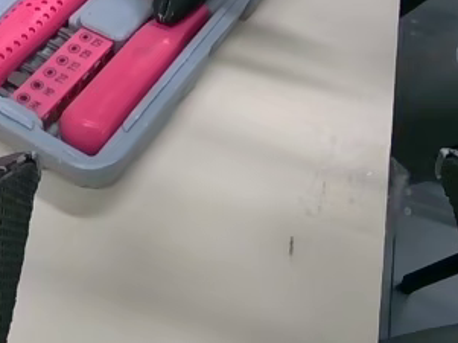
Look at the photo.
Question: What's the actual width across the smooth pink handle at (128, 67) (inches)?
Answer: approx. 0.8 inches

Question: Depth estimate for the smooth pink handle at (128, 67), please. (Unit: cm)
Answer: approx. 23.2 centimetres

